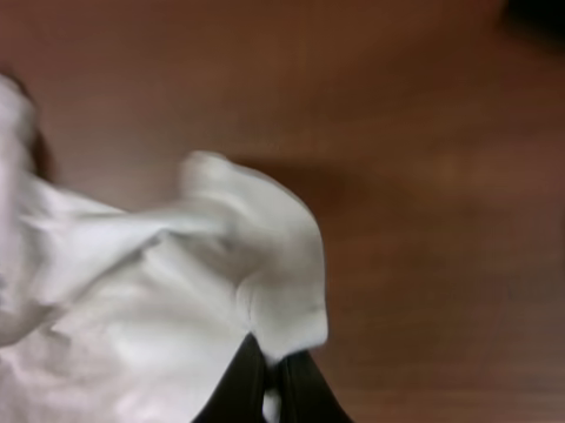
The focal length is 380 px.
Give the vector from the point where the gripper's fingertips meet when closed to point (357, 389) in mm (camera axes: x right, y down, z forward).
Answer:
(62, 111, 217)

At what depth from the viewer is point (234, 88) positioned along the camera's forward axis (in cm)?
33.5

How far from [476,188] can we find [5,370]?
49.5 centimetres

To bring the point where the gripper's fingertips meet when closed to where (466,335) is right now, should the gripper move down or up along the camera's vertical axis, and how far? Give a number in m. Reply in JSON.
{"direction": "down", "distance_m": 0.061}

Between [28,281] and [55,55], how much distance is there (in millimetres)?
235

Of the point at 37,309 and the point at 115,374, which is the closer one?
the point at 115,374

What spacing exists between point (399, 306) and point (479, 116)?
159 mm

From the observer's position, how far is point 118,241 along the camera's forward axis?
1.197ft

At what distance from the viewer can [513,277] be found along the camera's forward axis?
11.28 inches

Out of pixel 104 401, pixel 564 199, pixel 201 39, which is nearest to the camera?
pixel 564 199

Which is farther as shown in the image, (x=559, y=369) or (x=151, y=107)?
(x=151, y=107)

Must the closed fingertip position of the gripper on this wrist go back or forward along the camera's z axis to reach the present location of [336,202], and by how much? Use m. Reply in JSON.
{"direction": "forward", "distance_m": 0.221}

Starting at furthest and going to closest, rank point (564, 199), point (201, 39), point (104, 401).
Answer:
1. point (104, 401)
2. point (201, 39)
3. point (564, 199)

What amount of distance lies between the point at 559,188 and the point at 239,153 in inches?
9.83

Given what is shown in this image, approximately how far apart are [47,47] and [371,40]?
31.9 cm

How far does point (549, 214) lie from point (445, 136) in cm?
9.4

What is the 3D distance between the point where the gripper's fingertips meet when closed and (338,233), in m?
0.226

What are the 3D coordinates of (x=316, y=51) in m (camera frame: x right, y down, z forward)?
(0.028, -0.135, 0.319)

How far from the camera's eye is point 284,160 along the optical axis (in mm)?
326

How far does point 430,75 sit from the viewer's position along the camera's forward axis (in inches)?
11.79

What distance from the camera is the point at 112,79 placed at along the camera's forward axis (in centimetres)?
36.3

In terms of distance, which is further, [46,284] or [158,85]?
[46,284]

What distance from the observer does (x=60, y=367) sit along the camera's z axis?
384 millimetres

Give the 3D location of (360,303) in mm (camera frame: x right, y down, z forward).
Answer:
(64, 75, 312)

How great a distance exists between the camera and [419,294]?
0.989 ft

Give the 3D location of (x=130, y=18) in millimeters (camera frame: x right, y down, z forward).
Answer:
(-145, -184, 358)

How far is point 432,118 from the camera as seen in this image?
299 millimetres
